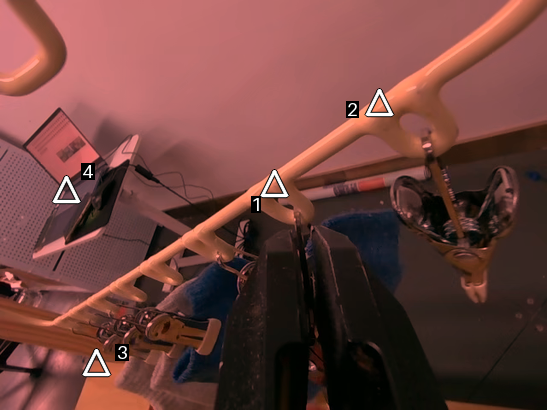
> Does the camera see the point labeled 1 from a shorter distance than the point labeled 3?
Yes
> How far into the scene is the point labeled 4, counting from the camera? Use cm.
130.3cm
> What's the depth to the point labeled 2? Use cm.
8.5cm
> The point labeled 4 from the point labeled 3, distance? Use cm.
88.9cm
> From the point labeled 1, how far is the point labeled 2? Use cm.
3.8cm
